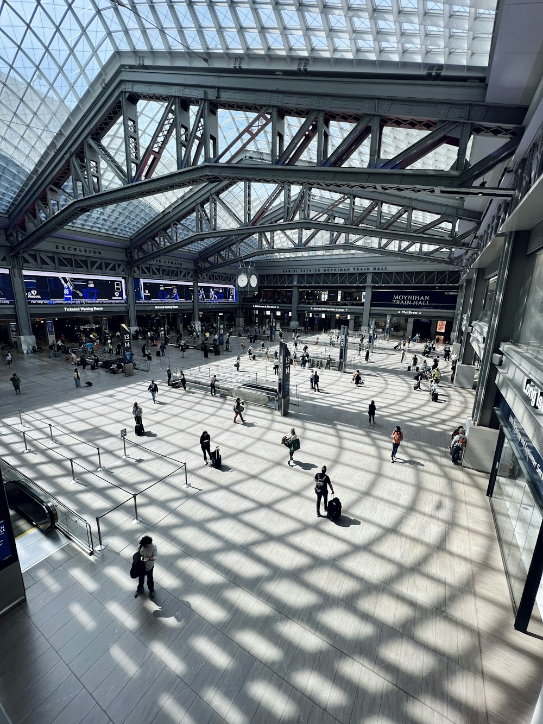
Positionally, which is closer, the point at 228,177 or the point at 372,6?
the point at 372,6

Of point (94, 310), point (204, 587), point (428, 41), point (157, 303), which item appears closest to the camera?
point (204, 587)

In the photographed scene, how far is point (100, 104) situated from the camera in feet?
45.8

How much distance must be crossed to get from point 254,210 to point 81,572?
41.1 meters

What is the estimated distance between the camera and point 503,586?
6.25m

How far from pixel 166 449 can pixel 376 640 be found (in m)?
8.61

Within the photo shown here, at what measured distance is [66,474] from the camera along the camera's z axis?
31.8 ft

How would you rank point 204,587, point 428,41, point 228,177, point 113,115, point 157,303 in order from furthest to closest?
1. point 157,303
2. point 113,115
3. point 228,177
4. point 428,41
5. point 204,587

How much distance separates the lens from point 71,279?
1229 inches

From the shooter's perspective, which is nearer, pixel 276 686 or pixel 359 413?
pixel 276 686

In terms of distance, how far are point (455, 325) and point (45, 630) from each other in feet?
129

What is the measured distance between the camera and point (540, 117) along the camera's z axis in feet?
19.6

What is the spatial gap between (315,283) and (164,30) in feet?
139

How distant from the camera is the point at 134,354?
31141 millimetres

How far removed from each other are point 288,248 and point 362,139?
72.9 feet

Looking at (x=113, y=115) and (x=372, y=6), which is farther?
(x=113, y=115)

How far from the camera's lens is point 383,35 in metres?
7.40

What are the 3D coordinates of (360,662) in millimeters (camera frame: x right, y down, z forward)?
(1353, 4586, 4730)

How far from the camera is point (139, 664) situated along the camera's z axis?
15.1 ft

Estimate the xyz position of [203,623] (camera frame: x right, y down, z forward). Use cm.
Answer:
(-114, 442, 525)

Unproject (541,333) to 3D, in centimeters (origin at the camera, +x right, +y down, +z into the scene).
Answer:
(580, -62, 667)

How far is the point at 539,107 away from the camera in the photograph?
586 cm

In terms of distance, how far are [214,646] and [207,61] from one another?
1518 cm
